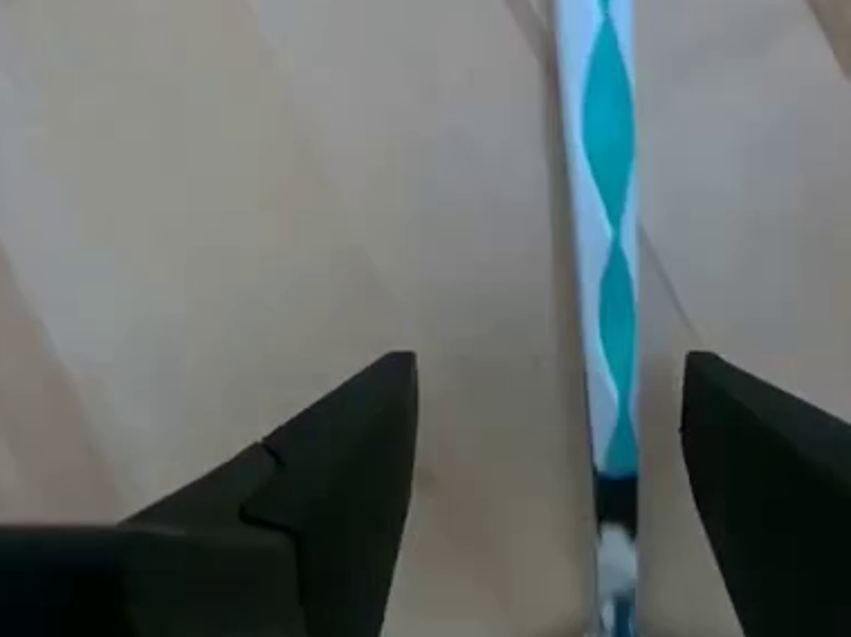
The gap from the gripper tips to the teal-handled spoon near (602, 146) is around 4 centimetres.
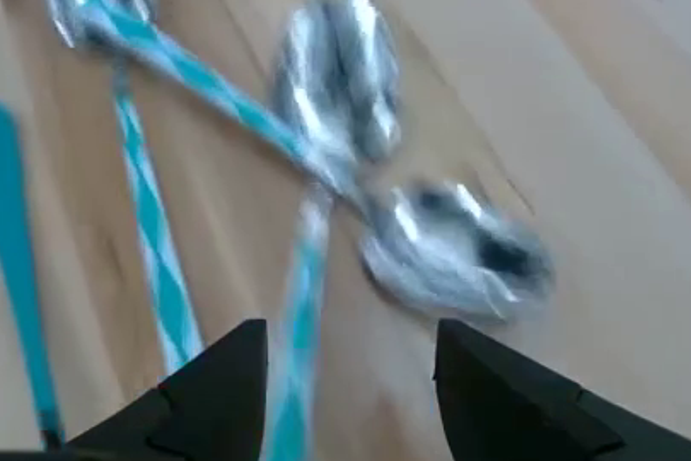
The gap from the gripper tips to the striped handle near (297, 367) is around 4 centimetres.
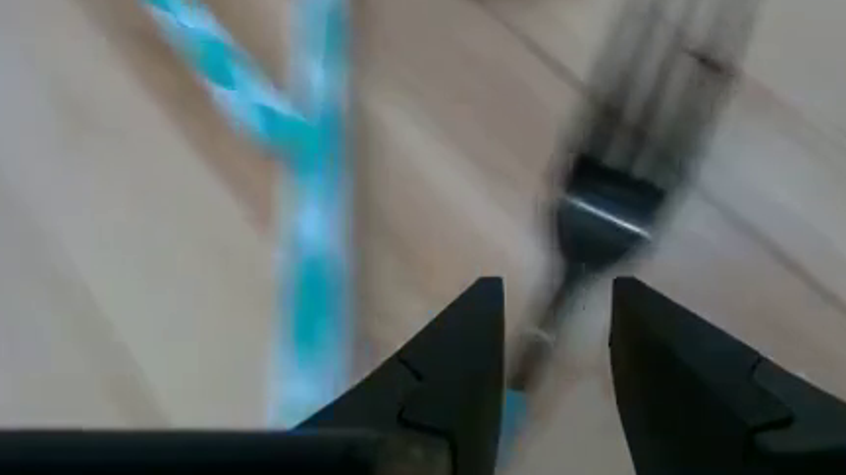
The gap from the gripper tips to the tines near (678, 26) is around 8 centimetres.
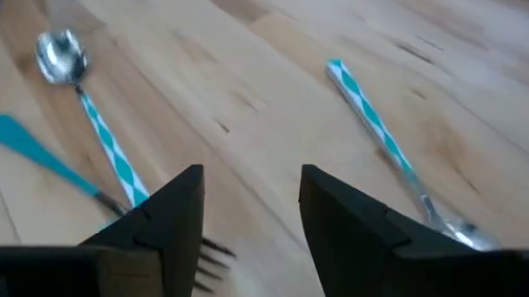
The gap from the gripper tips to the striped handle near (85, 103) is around 18 centimetres.
